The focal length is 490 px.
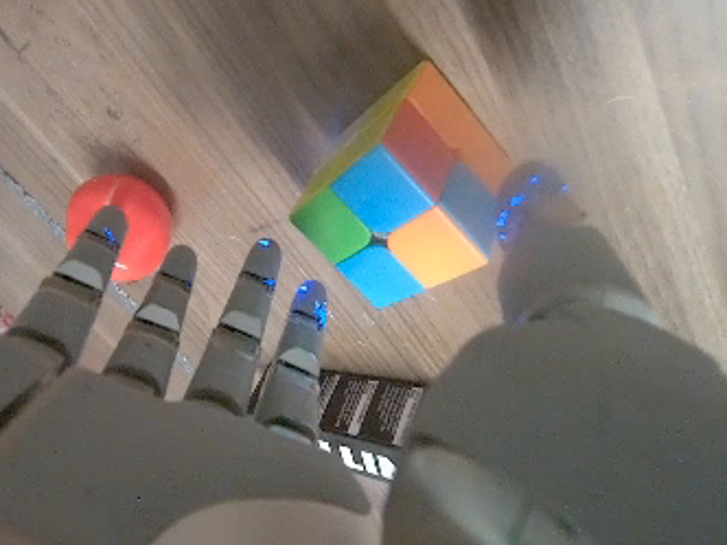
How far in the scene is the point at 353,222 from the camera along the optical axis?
167mm

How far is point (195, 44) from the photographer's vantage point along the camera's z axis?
198 mm

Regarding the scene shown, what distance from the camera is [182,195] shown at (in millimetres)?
263

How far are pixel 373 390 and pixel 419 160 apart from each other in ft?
0.591

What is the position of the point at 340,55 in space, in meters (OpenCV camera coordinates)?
(-0.010, -0.073, 0.184)

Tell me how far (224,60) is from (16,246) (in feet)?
1.041

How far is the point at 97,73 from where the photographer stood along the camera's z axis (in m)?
0.224

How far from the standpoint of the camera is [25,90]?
24.9cm

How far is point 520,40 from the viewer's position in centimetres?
16.6

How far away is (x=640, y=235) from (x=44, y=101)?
0.291 metres

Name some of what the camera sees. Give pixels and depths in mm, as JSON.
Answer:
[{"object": "cube", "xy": [406, 182], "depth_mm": 151}]

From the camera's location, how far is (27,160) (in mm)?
293

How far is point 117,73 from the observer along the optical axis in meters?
0.221

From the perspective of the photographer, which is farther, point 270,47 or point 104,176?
point 104,176

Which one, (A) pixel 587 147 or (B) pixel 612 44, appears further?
(A) pixel 587 147

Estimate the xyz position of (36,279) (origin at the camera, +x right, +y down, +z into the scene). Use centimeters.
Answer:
(-31.2, 0.5, 41.3)

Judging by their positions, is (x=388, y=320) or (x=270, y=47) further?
(x=388, y=320)

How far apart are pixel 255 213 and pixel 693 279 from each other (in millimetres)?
181
